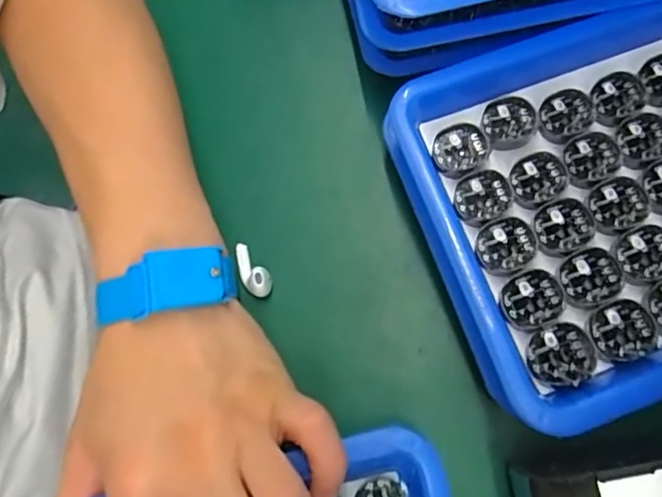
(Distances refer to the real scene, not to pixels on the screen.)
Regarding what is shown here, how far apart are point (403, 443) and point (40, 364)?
25.1cm

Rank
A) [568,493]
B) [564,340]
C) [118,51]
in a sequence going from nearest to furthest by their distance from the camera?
[568,493]
[564,340]
[118,51]

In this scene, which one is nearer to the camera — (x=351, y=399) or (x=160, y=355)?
(x=160, y=355)

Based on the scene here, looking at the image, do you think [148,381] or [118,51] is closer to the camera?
[148,381]

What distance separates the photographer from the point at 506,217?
27.3 centimetres

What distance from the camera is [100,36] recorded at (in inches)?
11.61

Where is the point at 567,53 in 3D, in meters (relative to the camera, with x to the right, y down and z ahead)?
(0.128, -0.105, 0.288)

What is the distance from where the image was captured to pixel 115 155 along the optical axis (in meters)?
0.286

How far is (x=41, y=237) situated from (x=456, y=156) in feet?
1.056

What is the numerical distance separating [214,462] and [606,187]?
0.698 ft

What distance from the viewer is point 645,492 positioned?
21.0 cm

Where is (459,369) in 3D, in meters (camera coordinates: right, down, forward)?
(0.066, 0.058, 0.300)

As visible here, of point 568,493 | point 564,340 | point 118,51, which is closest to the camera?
point 568,493

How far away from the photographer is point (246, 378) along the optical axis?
0.276 metres

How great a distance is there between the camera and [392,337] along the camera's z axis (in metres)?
0.311

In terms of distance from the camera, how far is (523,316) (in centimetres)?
26.3

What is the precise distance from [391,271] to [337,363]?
0.055 metres

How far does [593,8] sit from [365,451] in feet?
0.811

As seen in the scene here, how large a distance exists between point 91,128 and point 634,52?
11.36 inches

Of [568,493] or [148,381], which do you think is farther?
[148,381]

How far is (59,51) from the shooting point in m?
0.301

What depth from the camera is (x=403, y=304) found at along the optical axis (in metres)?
0.314

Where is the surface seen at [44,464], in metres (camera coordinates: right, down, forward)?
(-0.170, 0.124, 0.386)
